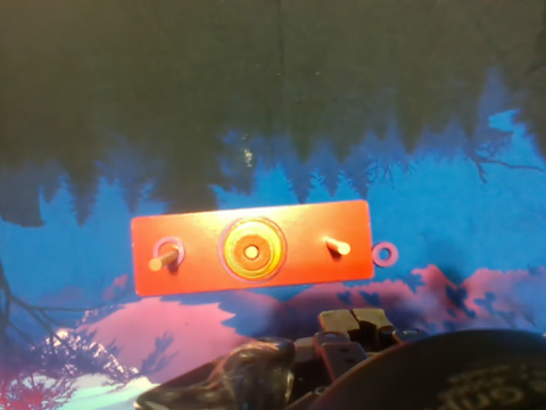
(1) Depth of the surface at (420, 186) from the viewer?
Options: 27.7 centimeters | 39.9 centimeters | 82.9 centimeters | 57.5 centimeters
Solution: 39.9 centimeters
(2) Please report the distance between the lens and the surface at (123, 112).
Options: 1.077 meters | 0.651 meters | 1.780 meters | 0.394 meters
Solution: 0.394 meters
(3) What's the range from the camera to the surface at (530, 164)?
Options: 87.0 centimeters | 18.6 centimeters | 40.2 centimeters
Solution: 40.2 centimeters
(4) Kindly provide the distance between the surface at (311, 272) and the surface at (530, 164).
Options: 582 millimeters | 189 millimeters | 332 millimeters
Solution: 189 millimeters
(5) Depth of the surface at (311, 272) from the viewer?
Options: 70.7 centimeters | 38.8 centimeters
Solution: 38.8 centimeters
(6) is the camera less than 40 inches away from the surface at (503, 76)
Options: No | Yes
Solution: Yes
